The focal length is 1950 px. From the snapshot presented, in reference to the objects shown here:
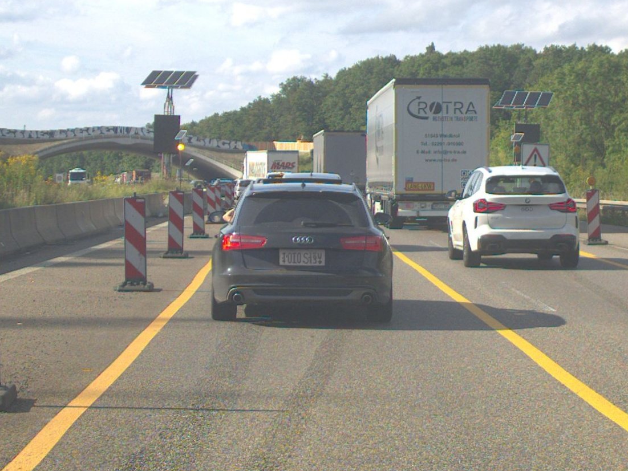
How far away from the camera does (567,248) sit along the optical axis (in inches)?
1228

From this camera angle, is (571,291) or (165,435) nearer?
(165,435)

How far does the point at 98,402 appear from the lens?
1295 cm

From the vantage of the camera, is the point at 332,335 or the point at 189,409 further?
the point at 332,335

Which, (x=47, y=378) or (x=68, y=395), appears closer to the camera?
(x=68, y=395)

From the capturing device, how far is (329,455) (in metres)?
10.5

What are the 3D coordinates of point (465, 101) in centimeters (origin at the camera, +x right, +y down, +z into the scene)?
(401, -353, 5156)

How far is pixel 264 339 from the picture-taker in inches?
710

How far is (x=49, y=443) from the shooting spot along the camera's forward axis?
1096 centimetres

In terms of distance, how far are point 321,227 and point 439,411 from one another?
6459 mm

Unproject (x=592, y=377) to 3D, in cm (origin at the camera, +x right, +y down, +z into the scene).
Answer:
(214, 108, 1496)

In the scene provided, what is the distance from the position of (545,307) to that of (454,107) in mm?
29167

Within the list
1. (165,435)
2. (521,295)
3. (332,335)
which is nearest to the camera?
(165,435)

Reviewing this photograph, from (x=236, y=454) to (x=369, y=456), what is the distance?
718 mm

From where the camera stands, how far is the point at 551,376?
14.9 metres

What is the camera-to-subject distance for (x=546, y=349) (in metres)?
17.1

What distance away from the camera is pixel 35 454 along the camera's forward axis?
10525mm

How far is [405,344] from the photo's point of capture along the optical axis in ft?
57.6

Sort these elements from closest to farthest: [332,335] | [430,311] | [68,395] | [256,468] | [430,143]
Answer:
[256,468] < [68,395] < [332,335] < [430,311] < [430,143]

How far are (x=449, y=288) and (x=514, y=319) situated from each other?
5.45 meters

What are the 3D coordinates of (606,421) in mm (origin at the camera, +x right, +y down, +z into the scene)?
(1802, 1138, 12037)

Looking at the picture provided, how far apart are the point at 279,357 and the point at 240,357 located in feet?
1.06

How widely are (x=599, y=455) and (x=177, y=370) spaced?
16.6 ft
